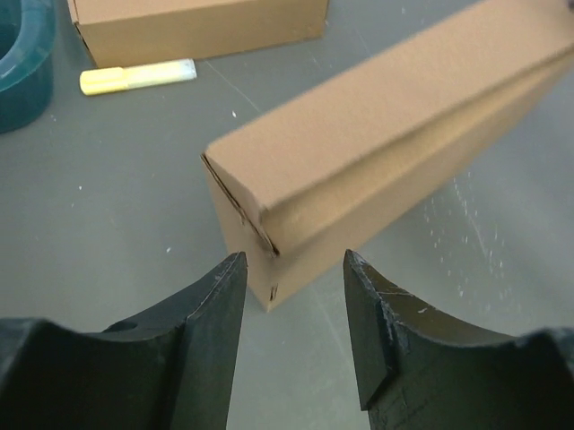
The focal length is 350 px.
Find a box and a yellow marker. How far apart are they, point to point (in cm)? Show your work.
Box: pixel (124, 31), depth ≈ 34.1 cm
Yellow marker: pixel (112, 80), depth ≈ 35.9 cm
Offset across the image ≈ 4.6 cm
Depth offset = 35.9 - 34.1 = 1.8 cm
Distance = √(offset across the image² + depth offset²) = √(4.6² + 1.8²) = 4.9 cm
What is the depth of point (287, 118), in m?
0.174
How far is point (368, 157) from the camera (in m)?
0.173
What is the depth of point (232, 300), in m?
0.117
